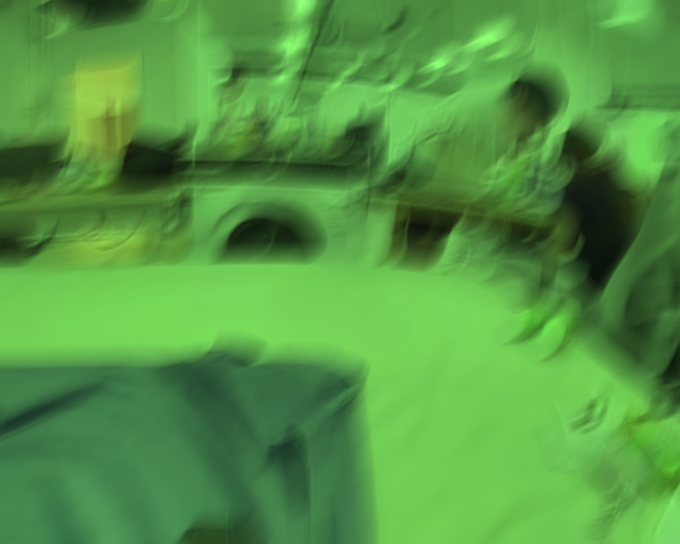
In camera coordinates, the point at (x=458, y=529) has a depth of 0.29 metres.
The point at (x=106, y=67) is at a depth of 5.15 metres.
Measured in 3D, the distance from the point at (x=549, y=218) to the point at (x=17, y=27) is 6.65 metres.
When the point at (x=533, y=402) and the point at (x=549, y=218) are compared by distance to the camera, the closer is the point at (x=533, y=402).
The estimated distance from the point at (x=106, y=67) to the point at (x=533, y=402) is 6.76 metres.
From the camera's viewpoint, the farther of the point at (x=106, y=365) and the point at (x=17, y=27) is the point at (x=17, y=27).
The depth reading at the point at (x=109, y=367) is 0.42 metres.
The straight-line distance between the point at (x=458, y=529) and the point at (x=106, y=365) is 0.41 metres.
